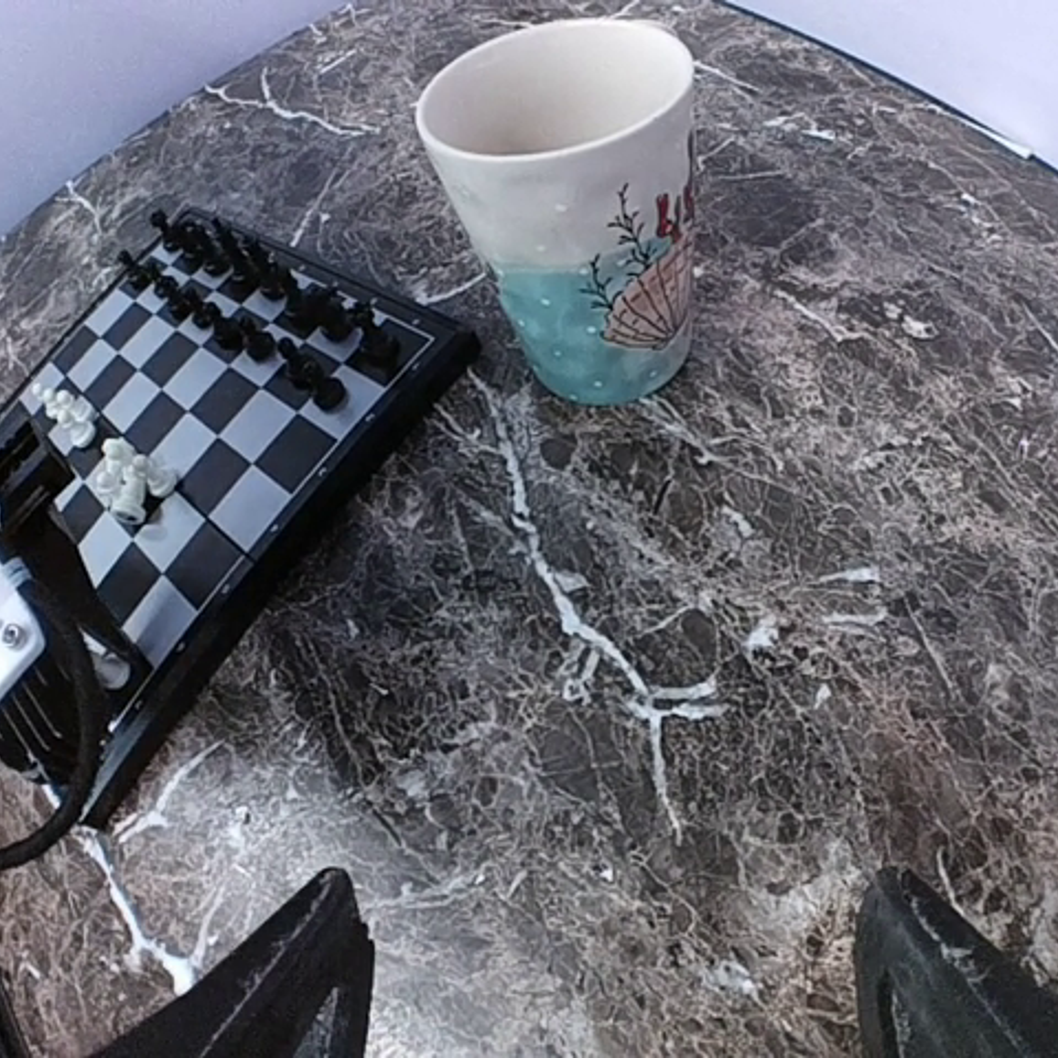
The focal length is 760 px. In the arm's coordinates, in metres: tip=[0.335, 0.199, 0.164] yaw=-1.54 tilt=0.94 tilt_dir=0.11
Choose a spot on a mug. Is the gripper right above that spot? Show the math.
Mug: at (554, 126)
Spot straight below the gripper: (667, 904)
Error right in the image ~ -0.027 m
Error up in the image ~ 0.262 m
Image right, in the arm's axes = (cos(yaw), sin(yaw)) = (cos(-1.54), sin(-1.54)) = (0.031, -1.000)
Image up, in the arm's axes = (-sin(yaw), cos(yaw)) = (1.000, 0.031)
Move = error right * image right + error up * image up = -0.027 * (0.031, -1.000) + 0.262 * (1.000, 0.031) = (0.261, 0.035) m
New position = tip + move = (0.335, 0.199) + (0.261, 0.035) = (0.596, 0.234) m
Distance to move = sqrt(0.261**2 + 0.035**2) = 0.263 m
Lined up (within 0.02 m)? 0.263 >= 0.02, so no
